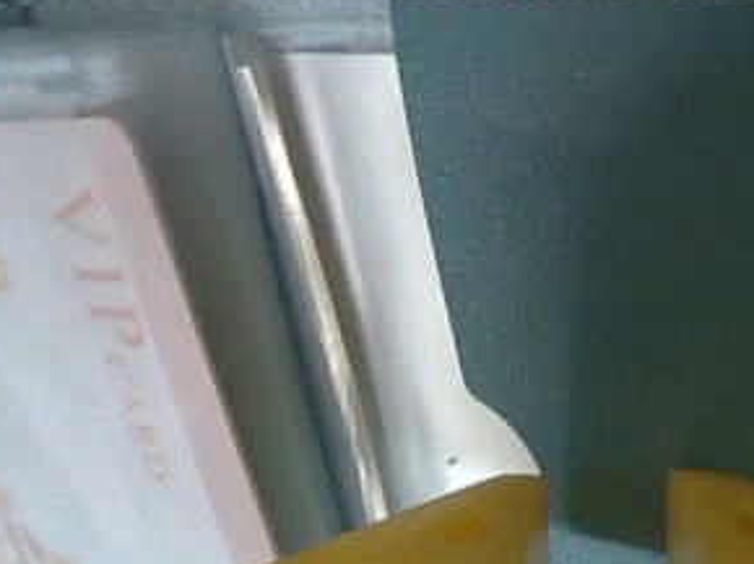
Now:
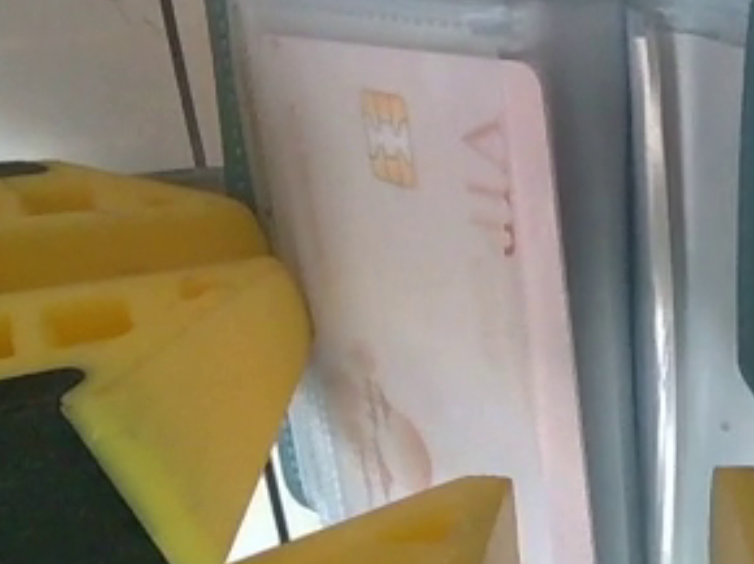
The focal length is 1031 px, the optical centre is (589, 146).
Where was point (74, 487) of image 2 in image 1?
out of view
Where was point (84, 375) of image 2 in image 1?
out of view
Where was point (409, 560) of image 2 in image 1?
on the gripper
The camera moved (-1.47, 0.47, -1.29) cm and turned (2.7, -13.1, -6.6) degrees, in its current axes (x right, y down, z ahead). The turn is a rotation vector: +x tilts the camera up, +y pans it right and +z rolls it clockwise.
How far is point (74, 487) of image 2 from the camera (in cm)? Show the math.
Same point in image 1: out of view, so can't triangulate
Depth by eye ≈ 11.4 cm
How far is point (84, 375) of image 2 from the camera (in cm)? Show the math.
Same point in image 1: out of view, so can't triangulate
Depth by eye ≈ 11.5 cm
